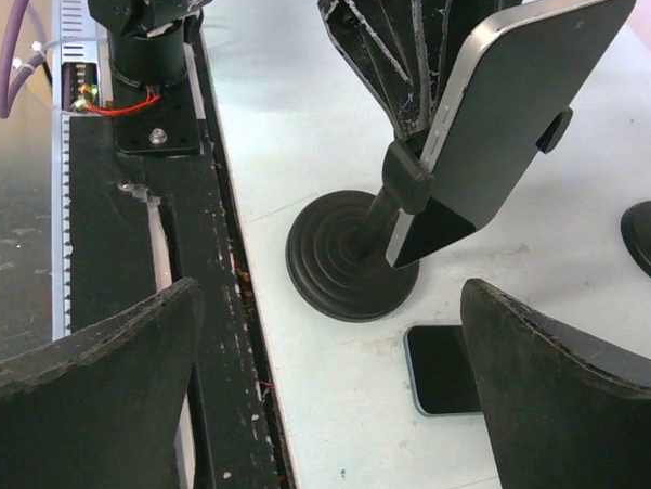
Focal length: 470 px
**Question:** Is the stand at pixel x=346, y=280 past the 290 mm mark from the gripper's fingertips when measured in a straight line? (yes/no)
**Answer:** No

**Question:** If we drive the gripper forward 100 mm, do the fingertips go past the point where they'd be even with the phone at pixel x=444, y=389? (yes/no)
**Answer:** Yes

**Question:** The phone: which way does the stand at pixel x=346, y=280 have to move to get there, right or left?
**Answer:** Right

**Question:** Using the phone as the origin, is the stand at pixel x=346, y=280 up or down along the image's vertical axis?
**Answer:** Up

